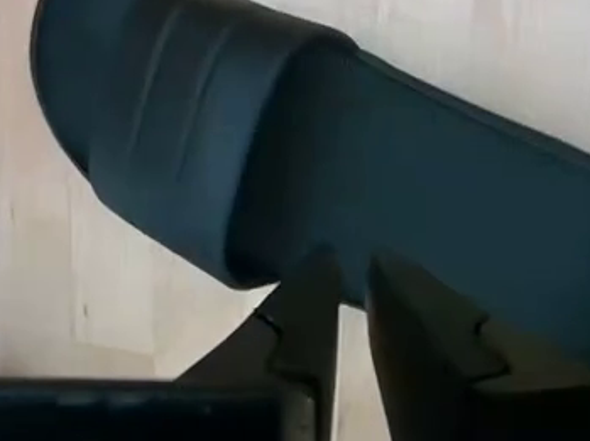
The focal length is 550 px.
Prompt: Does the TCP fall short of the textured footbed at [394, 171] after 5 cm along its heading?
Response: Yes.

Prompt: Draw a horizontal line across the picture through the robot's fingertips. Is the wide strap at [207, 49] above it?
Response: Yes.

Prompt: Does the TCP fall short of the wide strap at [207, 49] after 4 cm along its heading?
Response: Yes.

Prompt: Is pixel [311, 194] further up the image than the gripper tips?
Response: Yes.

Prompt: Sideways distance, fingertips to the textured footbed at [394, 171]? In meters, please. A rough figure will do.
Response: 0.03 m right.

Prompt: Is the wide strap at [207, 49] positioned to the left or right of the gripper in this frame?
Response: Left.

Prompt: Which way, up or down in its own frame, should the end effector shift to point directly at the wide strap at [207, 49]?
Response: Up.

